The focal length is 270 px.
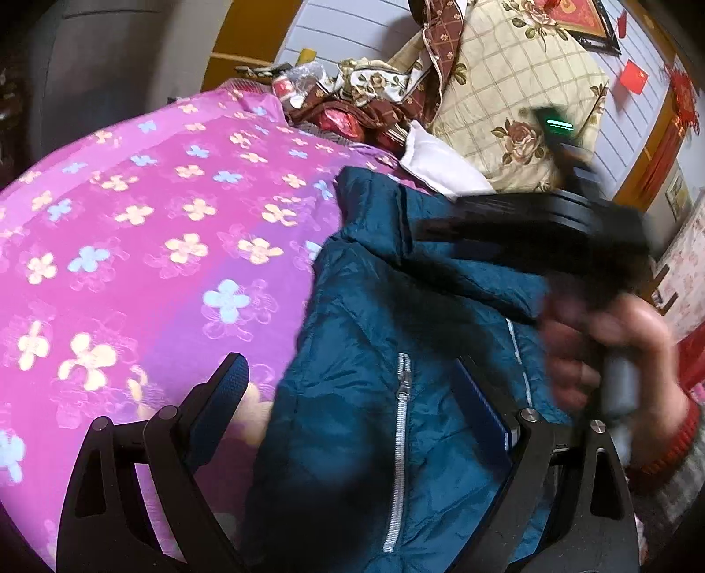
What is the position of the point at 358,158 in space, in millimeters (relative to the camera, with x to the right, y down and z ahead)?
(22, -309, 594)

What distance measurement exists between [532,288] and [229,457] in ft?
1.30

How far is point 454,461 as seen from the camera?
0.15m

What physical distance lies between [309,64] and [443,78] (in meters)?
0.45

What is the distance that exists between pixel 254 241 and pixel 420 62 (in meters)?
0.90

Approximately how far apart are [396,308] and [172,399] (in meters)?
0.19

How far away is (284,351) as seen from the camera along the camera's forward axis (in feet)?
0.62

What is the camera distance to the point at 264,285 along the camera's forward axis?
0.732 feet

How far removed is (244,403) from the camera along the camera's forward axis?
15.1 cm

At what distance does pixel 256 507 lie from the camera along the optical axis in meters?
0.10

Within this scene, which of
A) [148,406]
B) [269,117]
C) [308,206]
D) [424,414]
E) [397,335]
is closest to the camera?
[148,406]

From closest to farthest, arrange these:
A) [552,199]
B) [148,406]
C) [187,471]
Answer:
[187,471] → [552,199] → [148,406]

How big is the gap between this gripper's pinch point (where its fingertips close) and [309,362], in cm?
5.1

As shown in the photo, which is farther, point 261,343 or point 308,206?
point 308,206

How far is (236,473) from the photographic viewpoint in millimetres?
119

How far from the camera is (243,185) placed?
0.32m

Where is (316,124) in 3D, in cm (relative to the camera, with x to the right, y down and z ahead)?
(-9.6, -49.2, 70.6)

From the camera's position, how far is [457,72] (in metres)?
0.65

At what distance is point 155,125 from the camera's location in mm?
325

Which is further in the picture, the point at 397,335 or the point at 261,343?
the point at 397,335

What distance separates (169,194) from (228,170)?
0.357 ft

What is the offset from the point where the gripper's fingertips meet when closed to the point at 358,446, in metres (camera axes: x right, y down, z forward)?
(0.006, 0.057, 0.008)

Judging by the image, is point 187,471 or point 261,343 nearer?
point 187,471

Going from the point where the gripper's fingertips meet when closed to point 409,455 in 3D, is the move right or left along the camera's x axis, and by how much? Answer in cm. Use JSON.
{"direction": "right", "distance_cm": 4.0}

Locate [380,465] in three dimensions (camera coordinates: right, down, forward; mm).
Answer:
(19, 106, 136)

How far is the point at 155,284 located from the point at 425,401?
227mm

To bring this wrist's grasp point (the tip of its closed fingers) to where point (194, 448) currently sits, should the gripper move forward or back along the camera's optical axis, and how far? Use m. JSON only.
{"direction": "back", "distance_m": 0.071}
